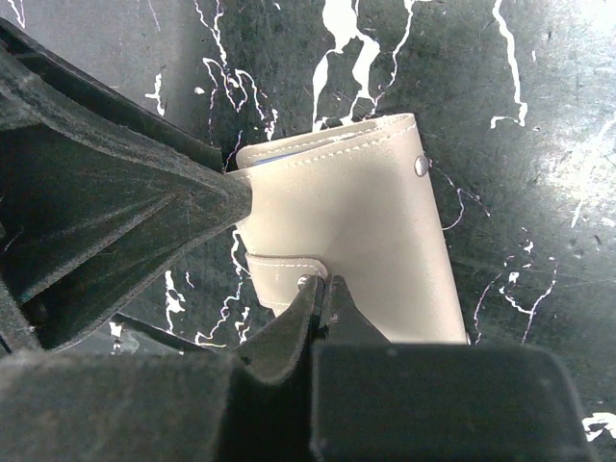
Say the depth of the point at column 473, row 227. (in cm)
14.5 centimeters
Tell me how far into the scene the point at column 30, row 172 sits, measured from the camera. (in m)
0.097 meters
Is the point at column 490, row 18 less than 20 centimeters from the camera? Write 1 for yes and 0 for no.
1
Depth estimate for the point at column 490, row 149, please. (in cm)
13.1 centimeters
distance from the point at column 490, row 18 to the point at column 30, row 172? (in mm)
124 millimeters
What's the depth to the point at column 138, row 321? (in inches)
9.8 inches
